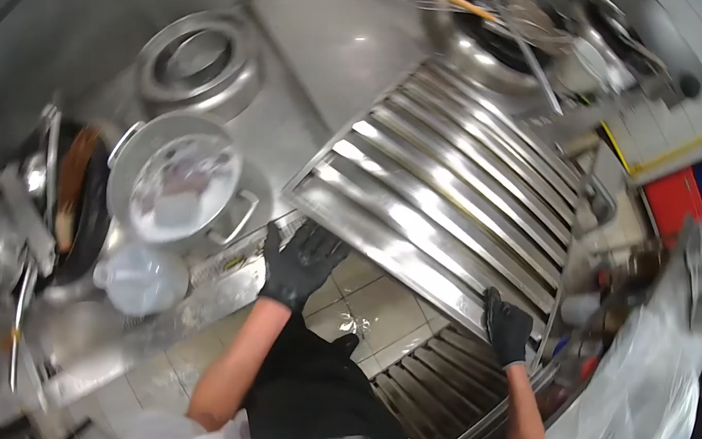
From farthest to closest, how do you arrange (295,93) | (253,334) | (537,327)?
(295,93), (537,327), (253,334)

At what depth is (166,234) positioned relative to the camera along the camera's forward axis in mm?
541

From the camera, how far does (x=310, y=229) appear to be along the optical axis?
579mm

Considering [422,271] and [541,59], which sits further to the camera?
[541,59]

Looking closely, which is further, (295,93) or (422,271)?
(295,93)

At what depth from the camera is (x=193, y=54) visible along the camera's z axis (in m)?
0.733

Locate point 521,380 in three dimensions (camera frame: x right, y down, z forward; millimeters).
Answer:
(307, 275, 448)

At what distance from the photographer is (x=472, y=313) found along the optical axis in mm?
560

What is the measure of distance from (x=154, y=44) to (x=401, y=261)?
2.887 ft

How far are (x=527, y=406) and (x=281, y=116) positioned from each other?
33.93 inches

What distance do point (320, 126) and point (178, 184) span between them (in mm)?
396

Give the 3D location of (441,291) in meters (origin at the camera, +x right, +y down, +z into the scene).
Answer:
(0.168, 0.131, 0.559)

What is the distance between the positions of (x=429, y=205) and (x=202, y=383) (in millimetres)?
520

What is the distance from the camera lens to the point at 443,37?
0.926 m

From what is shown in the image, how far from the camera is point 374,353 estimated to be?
1460 mm

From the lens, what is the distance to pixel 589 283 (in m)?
1.549

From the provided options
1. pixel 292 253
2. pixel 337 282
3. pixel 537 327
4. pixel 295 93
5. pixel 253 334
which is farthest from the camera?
pixel 337 282

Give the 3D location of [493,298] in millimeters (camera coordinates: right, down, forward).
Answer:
(275, 147, 552)

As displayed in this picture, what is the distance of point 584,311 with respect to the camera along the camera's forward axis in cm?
123.6

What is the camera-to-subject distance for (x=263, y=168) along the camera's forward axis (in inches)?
30.35

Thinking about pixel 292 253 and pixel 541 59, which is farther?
pixel 541 59

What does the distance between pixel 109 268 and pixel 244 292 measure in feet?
0.996

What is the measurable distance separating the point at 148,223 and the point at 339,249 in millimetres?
392
